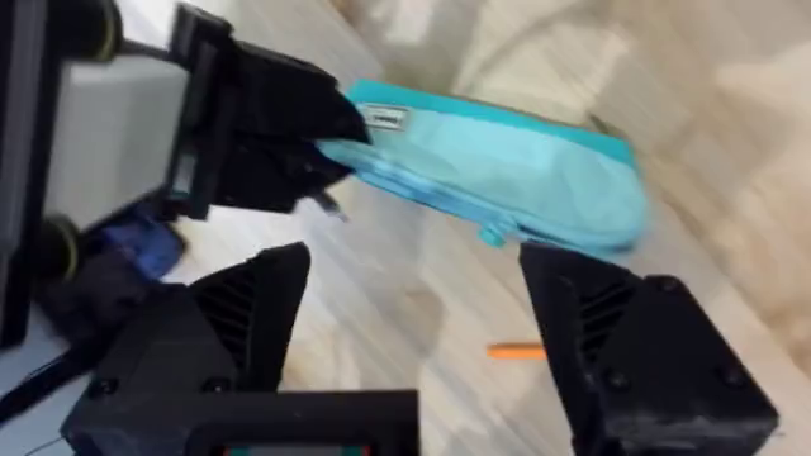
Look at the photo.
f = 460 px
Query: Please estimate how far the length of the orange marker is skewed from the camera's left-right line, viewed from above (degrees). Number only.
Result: 15
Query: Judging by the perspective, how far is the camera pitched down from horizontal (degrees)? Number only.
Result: 60
